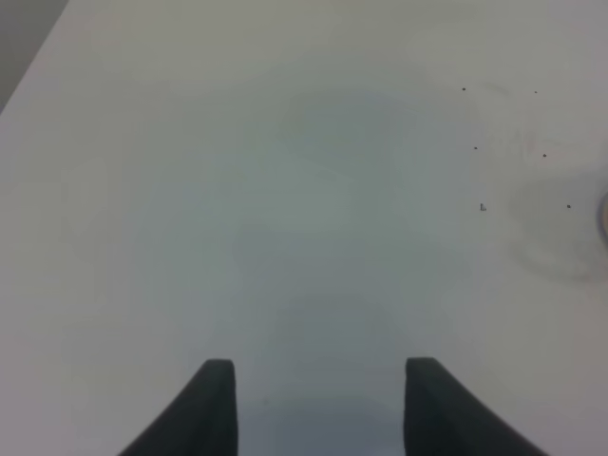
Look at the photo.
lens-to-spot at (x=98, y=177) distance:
17.6 in.
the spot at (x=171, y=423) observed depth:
3.7 in.
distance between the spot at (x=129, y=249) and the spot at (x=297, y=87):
8.1 in.
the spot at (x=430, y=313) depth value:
15.6 in.
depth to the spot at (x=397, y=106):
19.6 in.
